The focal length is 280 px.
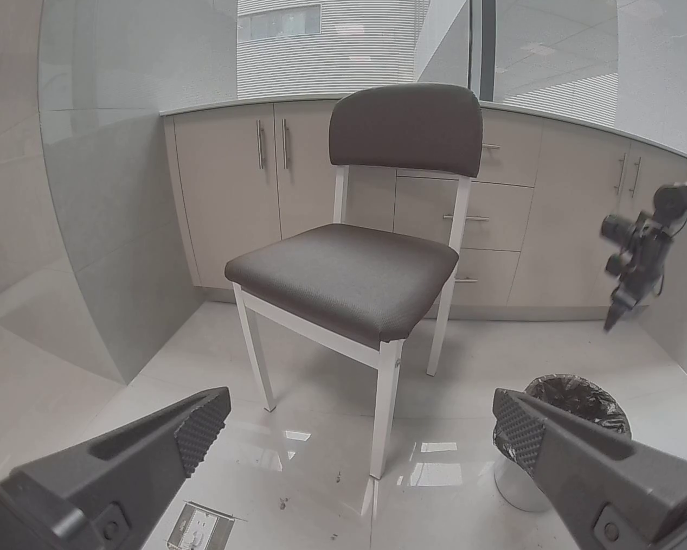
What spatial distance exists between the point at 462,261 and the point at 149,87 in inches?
47.12

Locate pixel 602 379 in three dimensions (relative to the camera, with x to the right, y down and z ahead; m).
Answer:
(0.883, 0.380, 0.711)

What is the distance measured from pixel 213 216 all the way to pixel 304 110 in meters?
0.481

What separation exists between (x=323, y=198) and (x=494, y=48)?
1007mm

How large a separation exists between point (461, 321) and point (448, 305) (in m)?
0.428

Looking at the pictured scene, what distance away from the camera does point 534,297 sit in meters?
0.926

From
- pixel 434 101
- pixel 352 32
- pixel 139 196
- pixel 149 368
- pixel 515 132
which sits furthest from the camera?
pixel 352 32

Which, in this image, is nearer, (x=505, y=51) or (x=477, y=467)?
(x=477, y=467)

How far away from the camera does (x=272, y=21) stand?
102.1 centimetres

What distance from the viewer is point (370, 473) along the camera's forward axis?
56.2 centimetres

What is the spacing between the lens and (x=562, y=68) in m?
0.861

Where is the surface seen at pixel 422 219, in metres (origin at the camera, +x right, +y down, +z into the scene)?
(0.249, -0.174, 0.851)

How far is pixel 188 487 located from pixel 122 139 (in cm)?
93.0

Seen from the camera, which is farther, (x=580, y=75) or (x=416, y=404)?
(x=580, y=75)

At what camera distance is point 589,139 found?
638 mm

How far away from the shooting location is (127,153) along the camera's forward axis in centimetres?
66.8

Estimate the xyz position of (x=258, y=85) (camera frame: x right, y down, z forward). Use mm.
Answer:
(-432, -926, 1182)

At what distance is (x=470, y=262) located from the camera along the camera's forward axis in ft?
2.951

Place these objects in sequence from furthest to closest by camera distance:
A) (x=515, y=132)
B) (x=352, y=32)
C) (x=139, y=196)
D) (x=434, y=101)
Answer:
(x=352, y=32) → (x=139, y=196) → (x=515, y=132) → (x=434, y=101)

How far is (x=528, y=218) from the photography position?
0.796 meters

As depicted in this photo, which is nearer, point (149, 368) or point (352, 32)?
point (149, 368)

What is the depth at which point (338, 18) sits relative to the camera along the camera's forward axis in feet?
3.207

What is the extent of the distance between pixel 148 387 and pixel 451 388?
933 mm
